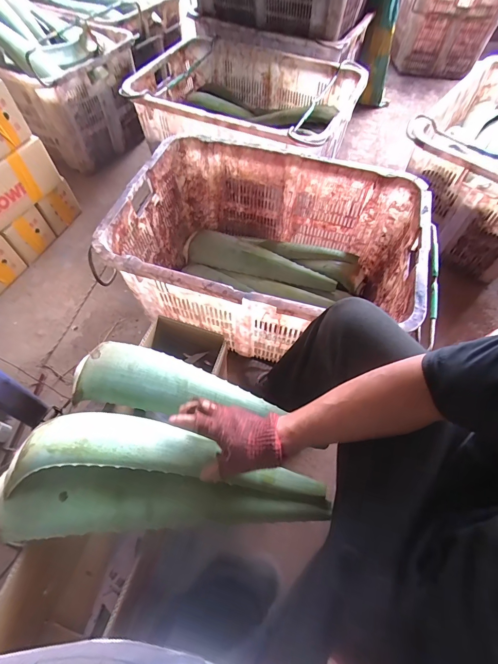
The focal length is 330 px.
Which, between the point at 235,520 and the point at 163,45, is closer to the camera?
the point at 235,520

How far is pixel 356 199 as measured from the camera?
3.018 feet

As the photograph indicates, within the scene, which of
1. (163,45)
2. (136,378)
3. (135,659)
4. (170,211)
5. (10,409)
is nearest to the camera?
(135,659)

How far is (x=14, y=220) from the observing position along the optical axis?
3.389ft

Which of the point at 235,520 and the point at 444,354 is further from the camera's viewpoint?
the point at 235,520

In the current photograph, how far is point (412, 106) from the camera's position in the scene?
2033 millimetres

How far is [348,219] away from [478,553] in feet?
2.86

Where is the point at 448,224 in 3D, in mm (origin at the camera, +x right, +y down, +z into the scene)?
(639, -343, 1069)

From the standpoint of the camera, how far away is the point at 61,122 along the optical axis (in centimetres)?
123.5

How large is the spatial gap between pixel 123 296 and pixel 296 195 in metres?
0.58

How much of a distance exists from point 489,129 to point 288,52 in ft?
2.69

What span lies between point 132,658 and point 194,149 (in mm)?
1014

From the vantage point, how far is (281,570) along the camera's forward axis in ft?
2.32

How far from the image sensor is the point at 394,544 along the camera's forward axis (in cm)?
38.6

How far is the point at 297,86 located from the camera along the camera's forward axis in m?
1.31

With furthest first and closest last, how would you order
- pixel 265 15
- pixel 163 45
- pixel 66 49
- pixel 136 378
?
pixel 163 45, pixel 265 15, pixel 66 49, pixel 136 378

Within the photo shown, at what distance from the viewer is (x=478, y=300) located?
3.675ft

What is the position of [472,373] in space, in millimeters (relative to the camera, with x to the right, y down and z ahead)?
(214, 40, 319)

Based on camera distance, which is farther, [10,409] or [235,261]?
[235,261]

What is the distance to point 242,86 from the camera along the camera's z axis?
4.529ft

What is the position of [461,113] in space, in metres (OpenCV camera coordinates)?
(0.825, -0.852, 1.298)

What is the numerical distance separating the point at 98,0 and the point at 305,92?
114.5 centimetres

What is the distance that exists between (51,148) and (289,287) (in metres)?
1.14
